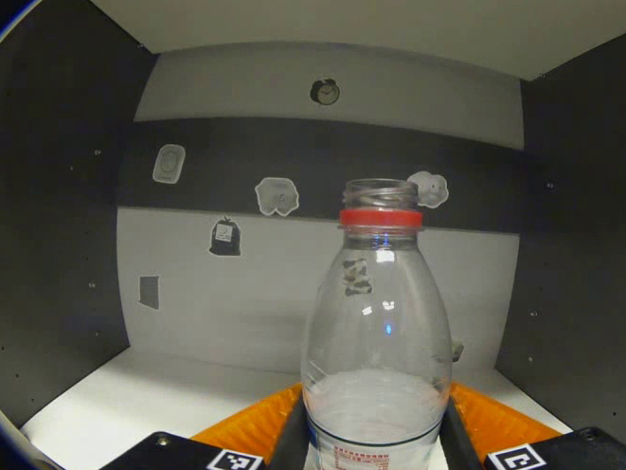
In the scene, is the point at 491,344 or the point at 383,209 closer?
the point at 383,209

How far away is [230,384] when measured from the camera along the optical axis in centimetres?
30.4

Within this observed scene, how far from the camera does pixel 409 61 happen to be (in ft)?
0.877

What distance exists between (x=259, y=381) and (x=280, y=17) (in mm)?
435

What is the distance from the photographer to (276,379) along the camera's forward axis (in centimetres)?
31.7

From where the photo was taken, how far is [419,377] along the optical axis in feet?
0.287

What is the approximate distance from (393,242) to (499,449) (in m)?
0.094

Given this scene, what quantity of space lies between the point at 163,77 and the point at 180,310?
303mm

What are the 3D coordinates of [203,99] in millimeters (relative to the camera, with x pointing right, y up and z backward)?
(-126, 161, -284)

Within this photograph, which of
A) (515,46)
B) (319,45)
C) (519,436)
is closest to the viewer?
(519,436)

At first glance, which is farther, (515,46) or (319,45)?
(319,45)

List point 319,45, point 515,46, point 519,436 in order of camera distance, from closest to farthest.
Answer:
point 519,436 → point 515,46 → point 319,45

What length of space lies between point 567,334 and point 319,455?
24.2 cm

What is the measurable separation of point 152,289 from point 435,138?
36.7 cm

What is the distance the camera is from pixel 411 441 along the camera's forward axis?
84 millimetres

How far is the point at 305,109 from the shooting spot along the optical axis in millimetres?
282

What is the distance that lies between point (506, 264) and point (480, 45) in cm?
28.0

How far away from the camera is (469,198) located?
0.287 metres

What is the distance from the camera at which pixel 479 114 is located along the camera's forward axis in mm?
273

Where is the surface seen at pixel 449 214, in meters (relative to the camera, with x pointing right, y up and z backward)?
(0.141, 0.024, -0.291)

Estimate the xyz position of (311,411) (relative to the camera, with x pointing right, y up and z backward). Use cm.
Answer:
(-0.5, -7.9, -10.2)

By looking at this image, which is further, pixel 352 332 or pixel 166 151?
pixel 166 151

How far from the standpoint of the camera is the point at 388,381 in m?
0.087
